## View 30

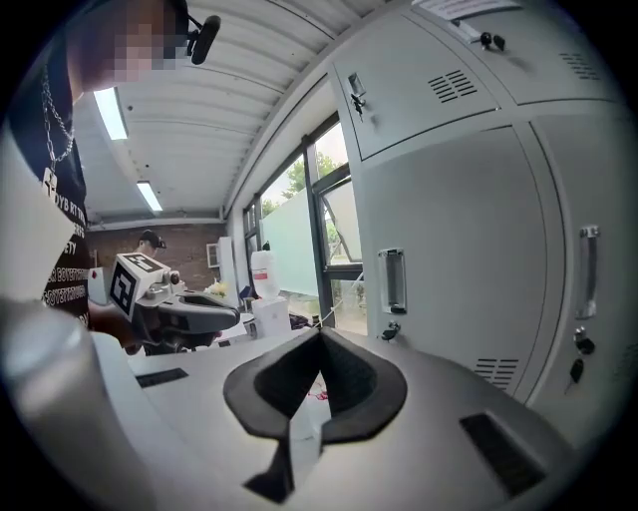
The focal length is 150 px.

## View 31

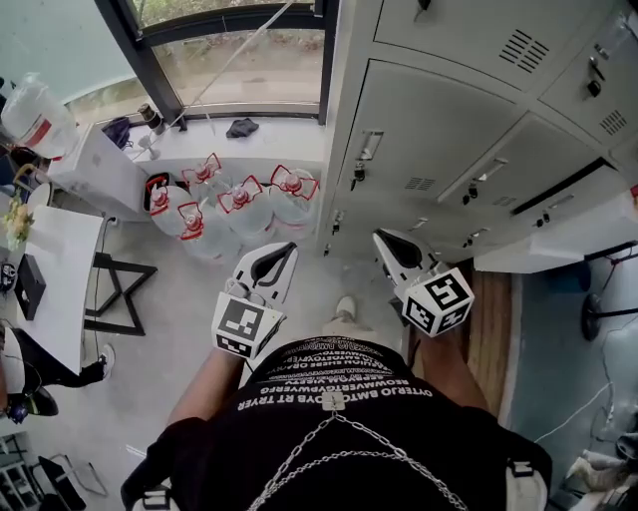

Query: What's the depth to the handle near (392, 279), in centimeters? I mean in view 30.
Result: 24 cm
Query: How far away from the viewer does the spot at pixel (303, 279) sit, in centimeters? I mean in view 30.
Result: 187 cm
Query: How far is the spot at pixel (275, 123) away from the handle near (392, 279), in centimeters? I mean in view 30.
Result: 196 cm
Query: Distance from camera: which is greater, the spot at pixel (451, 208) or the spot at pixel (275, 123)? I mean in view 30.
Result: the spot at pixel (275, 123)
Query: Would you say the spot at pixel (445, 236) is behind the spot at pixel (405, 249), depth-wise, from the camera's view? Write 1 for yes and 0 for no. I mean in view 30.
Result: 0
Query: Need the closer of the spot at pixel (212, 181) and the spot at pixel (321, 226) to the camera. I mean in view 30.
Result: the spot at pixel (321, 226)
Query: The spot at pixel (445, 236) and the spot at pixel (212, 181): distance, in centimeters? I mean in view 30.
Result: 357 cm
